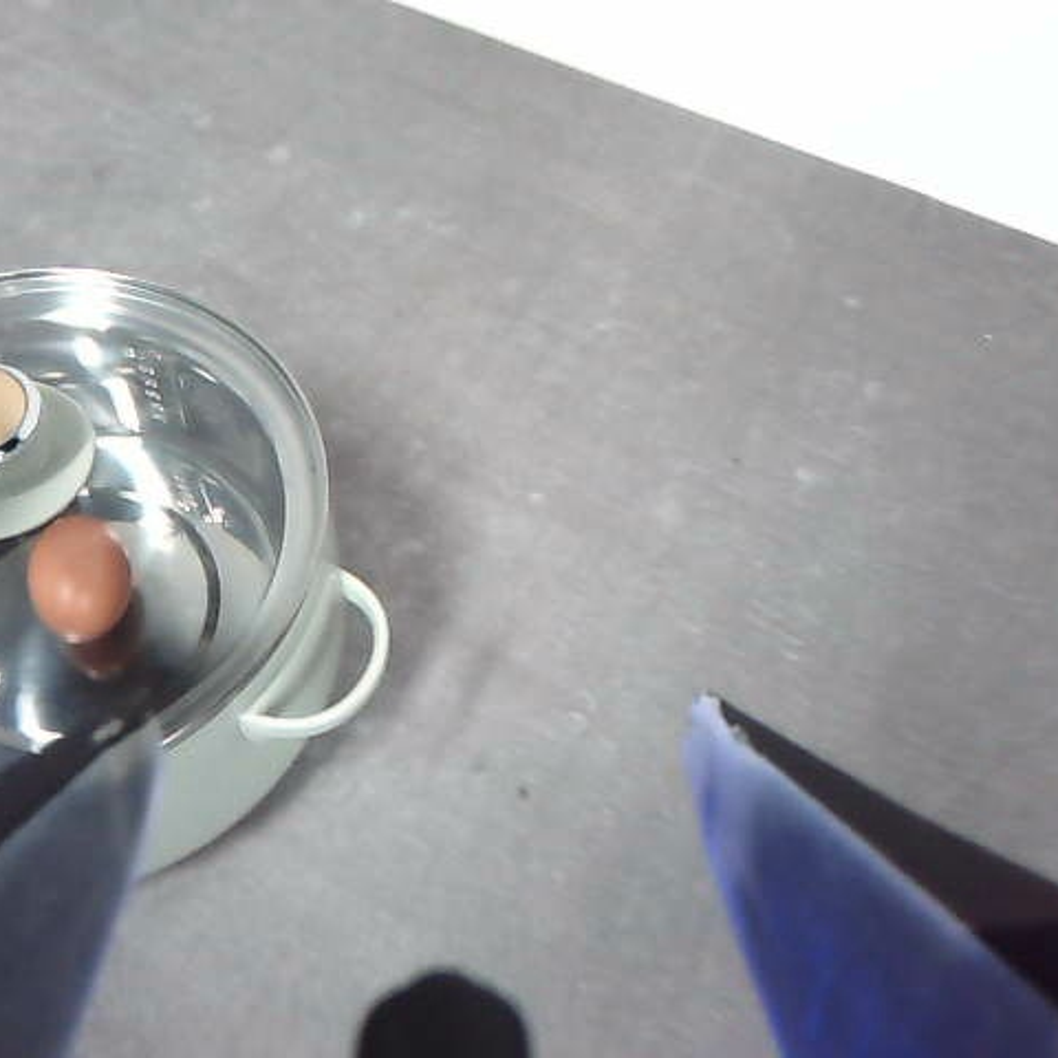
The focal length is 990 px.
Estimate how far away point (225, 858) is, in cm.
45.0
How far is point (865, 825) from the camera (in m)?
0.094
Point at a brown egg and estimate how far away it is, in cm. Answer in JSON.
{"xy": [78, 578], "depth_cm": 42.3}
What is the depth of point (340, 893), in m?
0.445
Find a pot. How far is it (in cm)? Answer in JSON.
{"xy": [232, 779], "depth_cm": 39.2}
